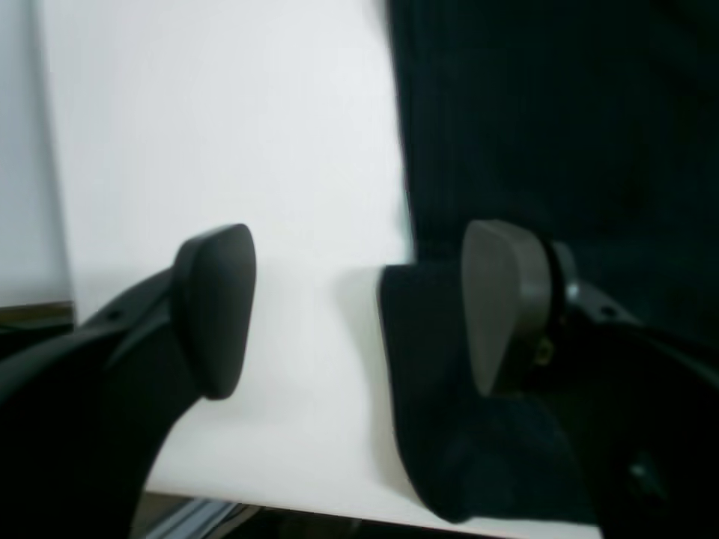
Prompt: Tell me if the T-shirt @ (631,149) is beyond 0.4 m from the camera. Return a boolean.
Response: False

Prompt: dist the T-shirt @ (631,149) to the surface at (638,109) (m)? Just the number.
Response: 0.018

Prompt: From this vantage point, how far off is the surface at (138,75) (m)? Just the number.
Response: 0.310

Prompt: If I'm looking through this camera, how far away is the surface at (554,189) (m)? Just the number.
Response: 0.195

Prompt: How far away from the viewer does the surface at (252,424) sit (m)? Just the number.
Response: 0.277

Prompt: Need to know how much deeper the surface at (258,105) is than the surface at (497,47). (Unit: m) Just the number.
Response: 0.065

